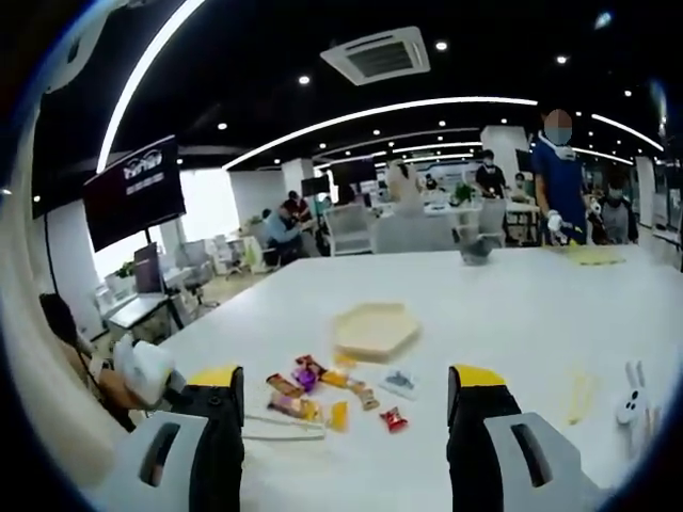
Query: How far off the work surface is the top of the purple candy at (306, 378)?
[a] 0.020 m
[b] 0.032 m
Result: a
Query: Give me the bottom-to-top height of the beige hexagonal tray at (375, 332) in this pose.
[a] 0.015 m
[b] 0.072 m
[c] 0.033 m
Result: c
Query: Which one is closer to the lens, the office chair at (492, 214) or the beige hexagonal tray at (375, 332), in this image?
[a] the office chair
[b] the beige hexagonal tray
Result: b
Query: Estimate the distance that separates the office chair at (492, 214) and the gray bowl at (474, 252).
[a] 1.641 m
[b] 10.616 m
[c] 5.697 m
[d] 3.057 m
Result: a
